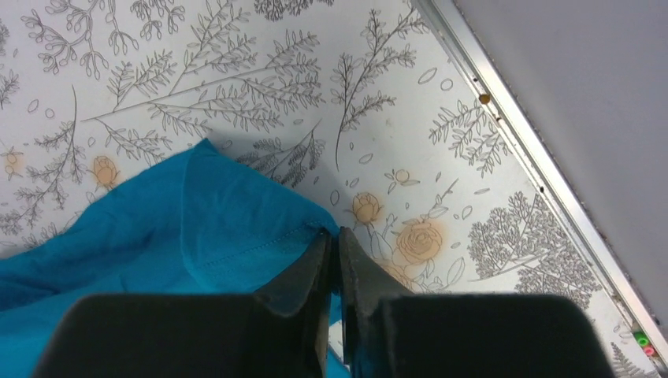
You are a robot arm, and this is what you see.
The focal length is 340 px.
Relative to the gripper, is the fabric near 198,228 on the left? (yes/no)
yes

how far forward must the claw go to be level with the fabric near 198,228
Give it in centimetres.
2.0

